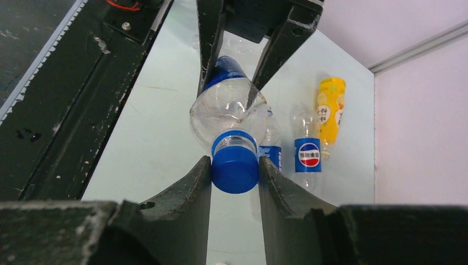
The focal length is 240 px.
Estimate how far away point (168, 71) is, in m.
0.454
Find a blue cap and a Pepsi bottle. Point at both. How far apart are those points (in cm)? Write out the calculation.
Blue cap: pixel (234, 167), depth ~ 13.5 cm
Pepsi bottle: pixel (307, 178), depth ~ 52.2 cm
Offset in the image plane ~ 17.7 cm
Depth offset = 52.2 - 13.5 = 38.7 cm
Distance = sqrt(offset in the image plane**2 + depth offset**2) = sqrt(17.7**2 + 38.7**2) = 42.6 cm
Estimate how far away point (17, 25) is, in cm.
34.5
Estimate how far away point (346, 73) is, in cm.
77.2
